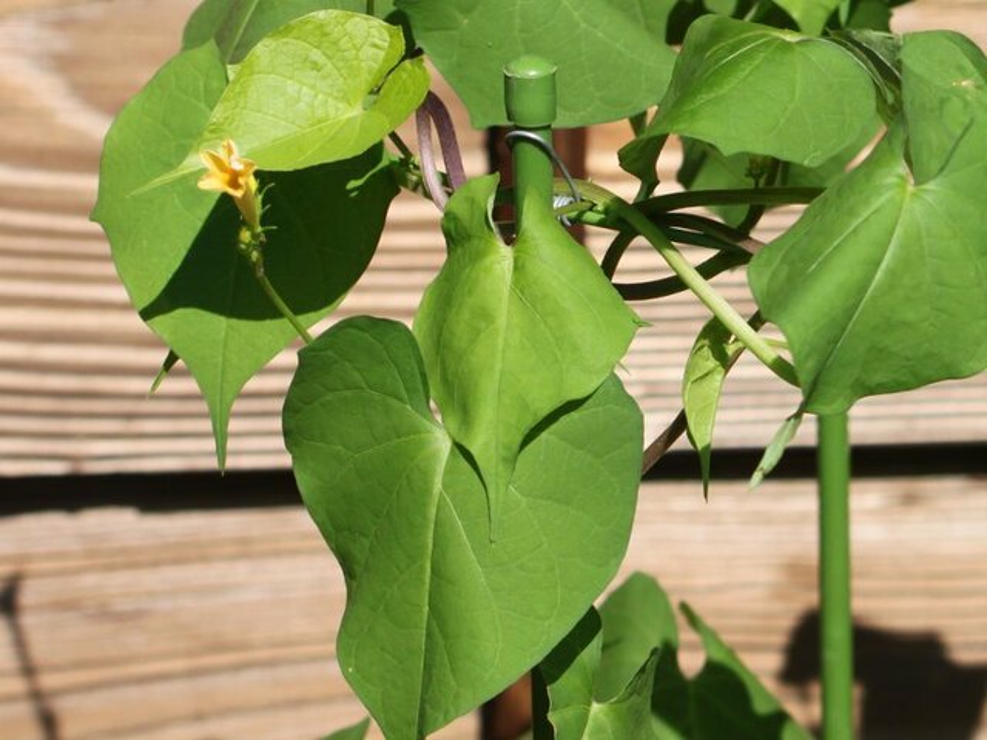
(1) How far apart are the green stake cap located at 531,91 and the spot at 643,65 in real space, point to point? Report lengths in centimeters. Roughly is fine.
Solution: About 6 cm
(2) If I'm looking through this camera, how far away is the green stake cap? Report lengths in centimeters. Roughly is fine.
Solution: About 58 cm
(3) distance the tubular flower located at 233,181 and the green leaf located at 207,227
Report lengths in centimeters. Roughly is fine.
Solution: About 8 cm
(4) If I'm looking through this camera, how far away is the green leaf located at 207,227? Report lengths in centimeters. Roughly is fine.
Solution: About 65 cm
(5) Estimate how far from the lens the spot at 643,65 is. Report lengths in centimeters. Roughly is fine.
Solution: About 63 cm
